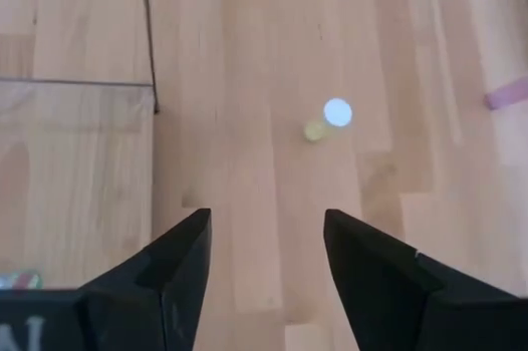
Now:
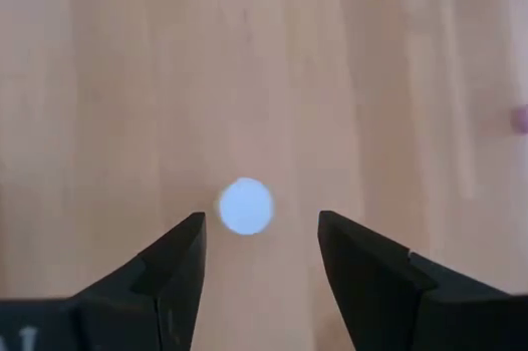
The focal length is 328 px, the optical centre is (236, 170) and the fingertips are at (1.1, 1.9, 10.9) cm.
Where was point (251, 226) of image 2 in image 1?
[343, 119]
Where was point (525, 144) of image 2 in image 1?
[493, 116]
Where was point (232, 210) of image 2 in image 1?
[331, 111]
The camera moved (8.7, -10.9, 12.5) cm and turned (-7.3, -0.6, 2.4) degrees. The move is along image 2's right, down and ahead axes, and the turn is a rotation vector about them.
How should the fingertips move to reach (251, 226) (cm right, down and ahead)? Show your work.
Same point in image 1: (343, 119)
Lens distortion: small
Corrected for the turn = (343, 119) rotated by (7.3, 0.6, -2.4) degrees = (347, 70)
Shift in y = 70 - 226 = -156 px
Pixels from centre = 70 - 170 = -100 px
Depth = (focal length × move down - pixels from centre × move ahead) / shift = (328 × (-10.9) - (-100) × 12.5) / (-156) = (-3575.2 - (-1250)) / (-156) = -2325.2 / (-156) = 14.9 cm
Right of the camera = (x - centre x) × depth / focal length = (251 - 236) × 14.9 / 328 = 0.7 cm
Down from the camera = (y - centre y) × depth / focal length = (226 - 170) × 14.9 / 328 = 2.5 cm
From the fingertips = (right, down, depth) - fingertips = (0.7, 2.5, 14.9) - (1.1, 1.9, 10.9) = (-0.4, 0.6, 4.0) cm
Between the fingers? no
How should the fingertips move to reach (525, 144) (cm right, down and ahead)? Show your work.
Same point in image 1: (493, 116)
Lens distortion: small
Corrected for the turn = (493, 116) rotated by (7.3, 0.6, -2.4) degrees = (504, 60)
Shift in y = 60 - 144 = -84 px
Pixels from centre = 60 - 170 = -110 px
Depth = (focal length × move down - pixels from centre × move ahead) / shift = (328 × (-10.9) - (-110) × 12.5) / (-84) = (-3575.2 - (-1375)) / (-84) = -2200.2 / (-84) = 26.2 cm
Right of the camera ≈ 23.4 cm
Down from the camera ≈ -2.0 cm
From the fingertips = (right, down, depth) - fingertips = (23.4, -2.0, 26.2) - (1.1, 1.9, 10.9) = (22.3, -3.9, 15.3) cm
Between the fingers? no
